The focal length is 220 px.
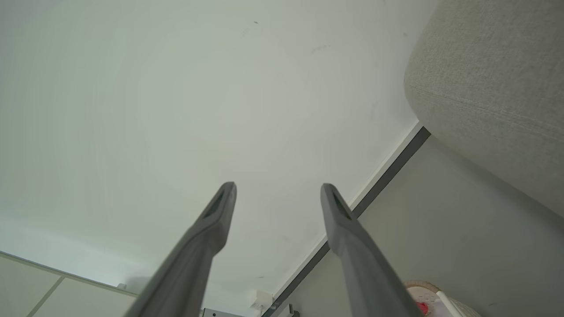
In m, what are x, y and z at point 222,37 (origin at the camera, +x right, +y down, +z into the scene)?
(-0.141, -0.339, 0.518)

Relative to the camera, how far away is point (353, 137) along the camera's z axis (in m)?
0.66

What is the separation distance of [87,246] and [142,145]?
599 mm

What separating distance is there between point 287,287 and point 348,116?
82.6cm

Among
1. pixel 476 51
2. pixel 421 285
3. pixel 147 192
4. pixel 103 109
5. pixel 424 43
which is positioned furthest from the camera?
pixel 147 192

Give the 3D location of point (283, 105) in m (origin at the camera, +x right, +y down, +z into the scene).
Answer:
(0.008, -0.200, 0.604)

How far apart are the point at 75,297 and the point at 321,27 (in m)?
1.14

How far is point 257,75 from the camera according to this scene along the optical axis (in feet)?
1.85

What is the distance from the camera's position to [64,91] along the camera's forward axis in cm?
56.9

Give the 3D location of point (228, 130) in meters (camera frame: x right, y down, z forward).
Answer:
(-0.157, -0.134, 0.639)

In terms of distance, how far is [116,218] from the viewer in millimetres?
805

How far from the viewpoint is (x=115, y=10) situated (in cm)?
48.1

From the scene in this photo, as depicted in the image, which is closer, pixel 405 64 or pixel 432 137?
pixel 405 64

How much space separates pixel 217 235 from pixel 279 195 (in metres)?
0.68

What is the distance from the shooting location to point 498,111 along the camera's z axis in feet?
0.64

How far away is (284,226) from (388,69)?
0.62 m

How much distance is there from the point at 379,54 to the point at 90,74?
2.500ft

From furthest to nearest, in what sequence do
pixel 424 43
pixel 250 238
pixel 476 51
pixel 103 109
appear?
pixel 250 238 → pixel 103 109 → pixel 424 43 → pixel 476 51

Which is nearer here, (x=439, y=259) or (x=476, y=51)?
(x=476, y=51)

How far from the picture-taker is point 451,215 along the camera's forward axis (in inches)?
20.18

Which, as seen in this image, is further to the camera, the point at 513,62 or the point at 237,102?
the point at 237,102

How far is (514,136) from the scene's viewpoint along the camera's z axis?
7.32 inches

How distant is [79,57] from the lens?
20.80 inches
